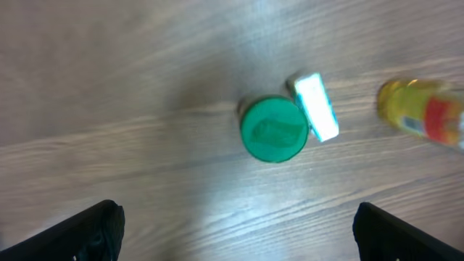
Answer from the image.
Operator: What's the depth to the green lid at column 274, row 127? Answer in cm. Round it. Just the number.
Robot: 22
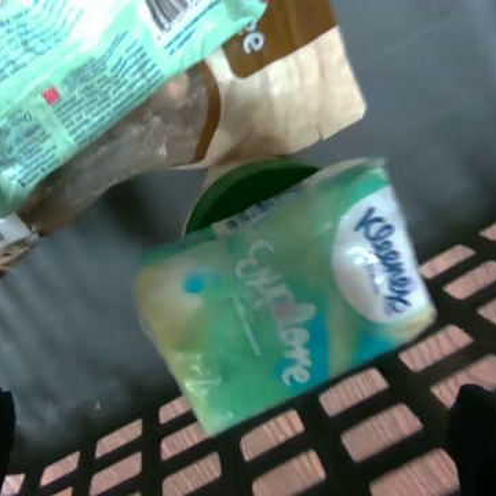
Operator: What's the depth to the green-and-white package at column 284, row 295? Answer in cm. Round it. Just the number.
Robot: 12
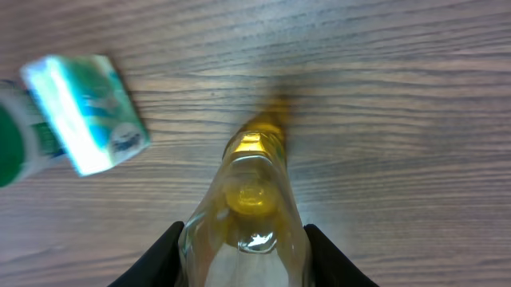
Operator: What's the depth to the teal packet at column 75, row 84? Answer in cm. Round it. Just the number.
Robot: 16
